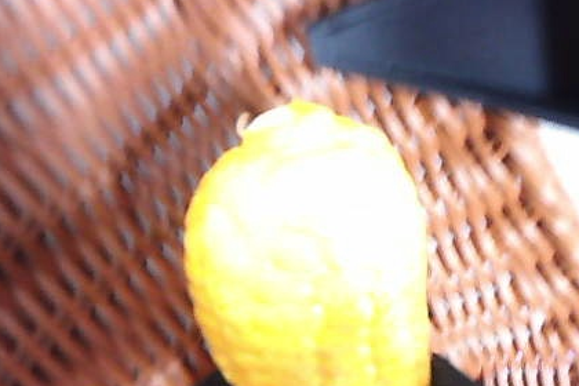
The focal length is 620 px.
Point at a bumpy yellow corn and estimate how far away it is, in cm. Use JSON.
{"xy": [306, 261], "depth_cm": 12.5}
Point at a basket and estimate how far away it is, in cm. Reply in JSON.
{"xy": [80, 61], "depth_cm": 15.8}
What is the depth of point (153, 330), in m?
0.174
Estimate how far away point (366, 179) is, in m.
0.128
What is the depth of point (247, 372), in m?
0.137
